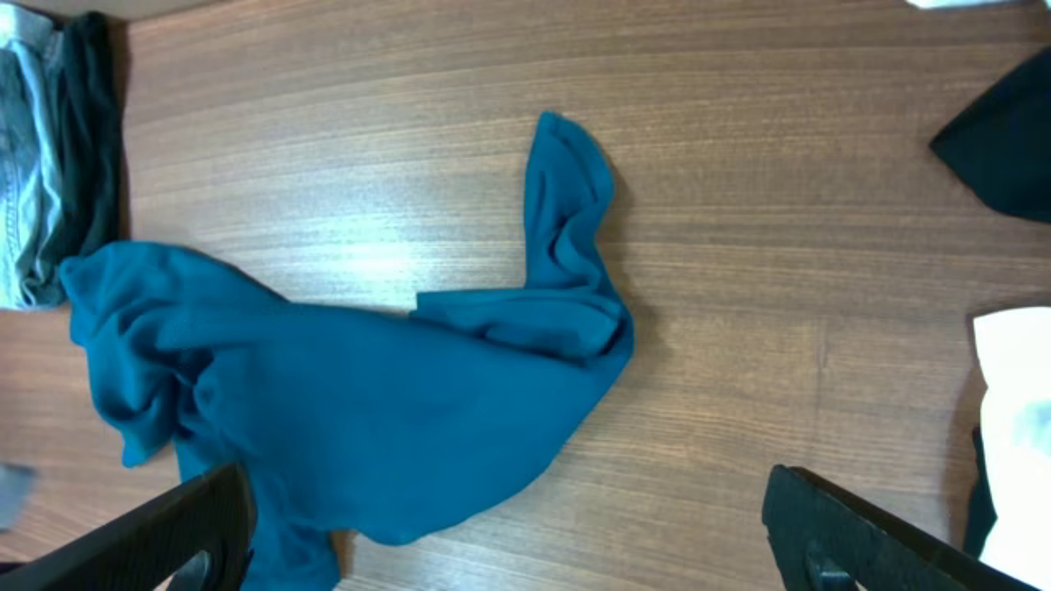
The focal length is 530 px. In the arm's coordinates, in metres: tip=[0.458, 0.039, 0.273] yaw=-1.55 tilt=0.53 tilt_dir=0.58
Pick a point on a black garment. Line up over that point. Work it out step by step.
Black garment: pixel (994, 145)
Where the gripper would land: (643, 353)
Gap right in the picture ≈ 0.191 m
Gap up in the picture ≈ 0.124 m
Picture right, in the arm's axes = (cos(yaw), sin(yaw)) = (cos(-1.55), sin(-1.55)) = (0.021, -1.000)
Picture up, in the arm's axes = (-sin(yaw), cos(yaw)) = (1.000, 0.021)
Move = gap right × picture right + gap up × picture up = 0.191 × (0.021, -1.000) + 0.124 × (1.000, 0.021) = (0.128, -0.188) m
Goal = tip + move = (0.458, 0.039) + (0.128, -0.188) = (0.586, -0.149) m
Length of the move = √(0.128² + (-0.188)²) = 0.227 m
Lined up already (within 0.02 m)? 0.227 ≥ 0.02, so no
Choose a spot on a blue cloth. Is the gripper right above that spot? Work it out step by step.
Blue cloth: pixel (391, 419)
Where the gripper would land: (643, 353)
Gap right in the picture ≈ -0.189 m
Gap up in the picture ≈ -0.057 m
Picture right, in the arm's axes = (cos(yaw), sin(yaw)) = (cos(-1.55), sin(-1.55)) = (0.021, -1.000)
Picture up, in the arm's axes = (-sin(yaw), cos(yaw)) = (1.000, 0.021)
Move = gap right × picture right + gap up × picture up = -0.189 × (0.021, -1.000) + (-0.057) × (1.000, 0.021) = (-0.061, 0.188) m
Goal = tip + move = (0.458, 0.039) + (-0.061, 0.188) = (0.397, 0.227) m
Length of the move = √((-0.061)² + 0.188²) = 0.198 m
Lined up (within 0.02 m)? 0.198 ≥ 0.02, so no
